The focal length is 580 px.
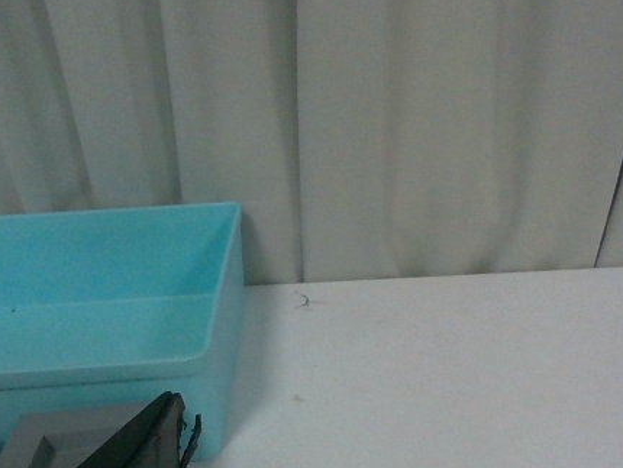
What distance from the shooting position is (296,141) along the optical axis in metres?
0.551

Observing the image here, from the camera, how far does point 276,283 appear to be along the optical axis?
63.0 cm

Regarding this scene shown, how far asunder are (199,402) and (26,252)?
301mm

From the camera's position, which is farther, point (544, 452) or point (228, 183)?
point (228, 183)

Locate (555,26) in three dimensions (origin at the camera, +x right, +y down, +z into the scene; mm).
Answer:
(210, -178, 492)

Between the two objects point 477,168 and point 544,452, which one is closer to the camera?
point 544,452

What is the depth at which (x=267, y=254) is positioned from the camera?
0.611 metres

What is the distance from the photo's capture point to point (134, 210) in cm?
56.5

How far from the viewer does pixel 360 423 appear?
44.6 centimetres

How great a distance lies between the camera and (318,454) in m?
0.422

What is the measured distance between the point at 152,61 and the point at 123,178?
0.116 m

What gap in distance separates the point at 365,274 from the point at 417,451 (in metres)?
0.241

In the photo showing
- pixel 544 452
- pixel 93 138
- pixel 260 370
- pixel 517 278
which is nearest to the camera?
pixel 544 452

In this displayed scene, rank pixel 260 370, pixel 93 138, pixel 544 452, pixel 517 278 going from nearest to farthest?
pixel 544 452, pixel 260 370, pixel 93 138, pixel 517 278

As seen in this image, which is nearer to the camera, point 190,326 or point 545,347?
point 545,347

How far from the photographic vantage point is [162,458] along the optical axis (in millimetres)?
90

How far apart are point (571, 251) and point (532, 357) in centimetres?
17.2

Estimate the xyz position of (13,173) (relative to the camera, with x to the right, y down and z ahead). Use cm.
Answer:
(-27.4, -5.5, 55.0)

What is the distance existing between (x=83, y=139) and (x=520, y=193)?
426 mm

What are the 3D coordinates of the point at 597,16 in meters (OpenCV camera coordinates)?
(0.242, -0.184, 0.483)

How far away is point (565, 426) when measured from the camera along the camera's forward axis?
43.1cm

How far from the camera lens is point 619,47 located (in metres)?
0.494

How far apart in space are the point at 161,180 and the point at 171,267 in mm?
89
